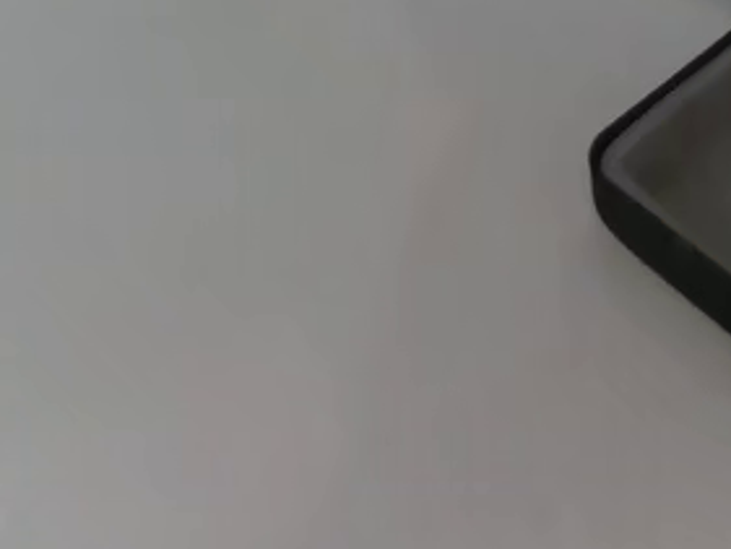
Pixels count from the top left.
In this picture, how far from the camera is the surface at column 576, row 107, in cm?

24.6 centimeters.

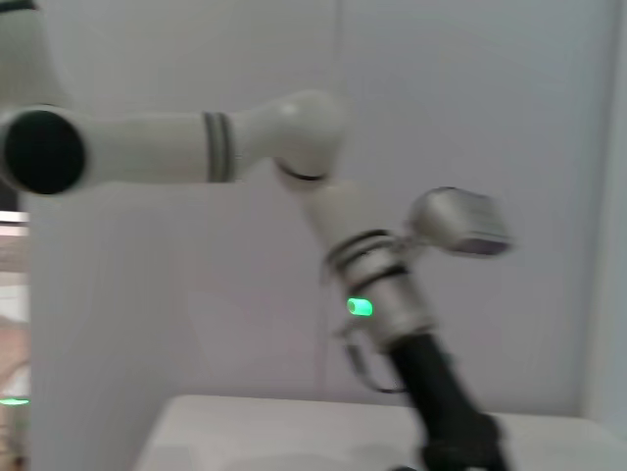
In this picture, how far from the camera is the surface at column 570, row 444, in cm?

69.7 centimeters.

